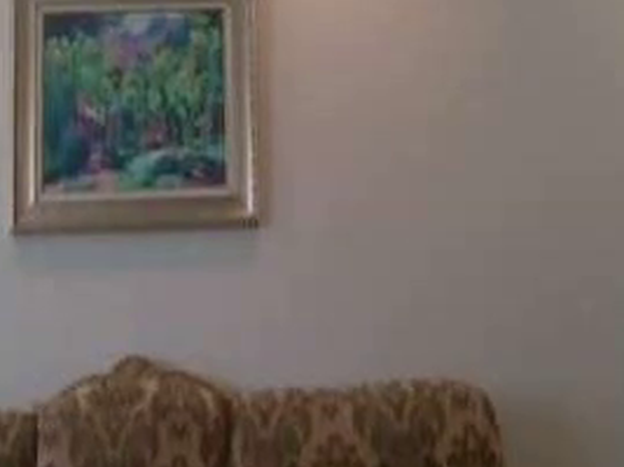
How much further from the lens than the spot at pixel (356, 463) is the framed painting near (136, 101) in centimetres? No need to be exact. 38 cm.
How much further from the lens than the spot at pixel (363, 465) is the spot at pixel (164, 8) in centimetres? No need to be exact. 44 cm.
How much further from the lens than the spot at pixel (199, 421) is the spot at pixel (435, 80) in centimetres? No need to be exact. 53 cm.
